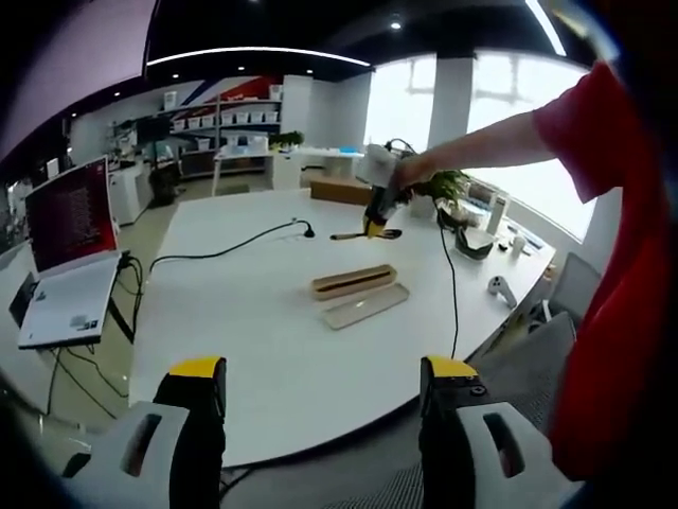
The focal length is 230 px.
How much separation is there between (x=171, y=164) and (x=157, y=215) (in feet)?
4.423

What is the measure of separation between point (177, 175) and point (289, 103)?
11.107ft

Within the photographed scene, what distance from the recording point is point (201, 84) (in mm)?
3827

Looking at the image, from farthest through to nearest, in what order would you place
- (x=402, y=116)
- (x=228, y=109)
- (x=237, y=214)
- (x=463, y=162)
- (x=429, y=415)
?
(x=228, y=109)
(x=402, y=116)
(x=237, y=214)
(x=463, y=162)
(x=429, y=415)

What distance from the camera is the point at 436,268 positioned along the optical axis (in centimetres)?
67.5

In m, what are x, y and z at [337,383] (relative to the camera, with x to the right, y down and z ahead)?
(0.012, 0.216, 0.338)

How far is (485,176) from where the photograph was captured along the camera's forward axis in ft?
6.806

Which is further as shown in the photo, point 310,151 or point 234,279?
point 310,151

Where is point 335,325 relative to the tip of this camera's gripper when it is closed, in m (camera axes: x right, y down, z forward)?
(0.013, 0.093, 0.328)

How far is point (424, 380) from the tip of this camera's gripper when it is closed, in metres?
0.060

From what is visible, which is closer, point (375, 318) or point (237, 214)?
point (375, 318)

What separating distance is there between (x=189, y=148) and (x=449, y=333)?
6.433 meters

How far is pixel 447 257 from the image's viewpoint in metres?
0.747

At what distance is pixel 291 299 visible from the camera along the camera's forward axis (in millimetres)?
505

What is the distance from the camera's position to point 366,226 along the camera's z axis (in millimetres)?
488

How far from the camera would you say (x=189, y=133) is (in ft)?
14.166

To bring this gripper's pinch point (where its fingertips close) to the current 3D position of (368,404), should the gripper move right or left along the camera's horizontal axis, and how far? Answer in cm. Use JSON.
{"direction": "right", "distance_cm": 6.5}

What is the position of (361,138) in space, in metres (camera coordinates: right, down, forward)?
(0.693, -2.597, 4.418)

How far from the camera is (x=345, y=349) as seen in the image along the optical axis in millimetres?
401

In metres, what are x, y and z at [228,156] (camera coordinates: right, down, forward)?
(-1.519, -1.485, 2.848)

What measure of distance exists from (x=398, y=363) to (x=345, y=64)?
5.748 m

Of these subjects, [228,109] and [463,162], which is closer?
[463,162]

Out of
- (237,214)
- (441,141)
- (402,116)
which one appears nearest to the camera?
(237,214)

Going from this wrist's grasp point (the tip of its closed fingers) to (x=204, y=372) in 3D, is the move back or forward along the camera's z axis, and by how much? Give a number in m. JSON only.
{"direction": "back", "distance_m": 0.044}

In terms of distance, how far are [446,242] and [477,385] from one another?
35.82 inches

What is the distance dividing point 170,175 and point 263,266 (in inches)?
173.30

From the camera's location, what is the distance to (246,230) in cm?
77.7
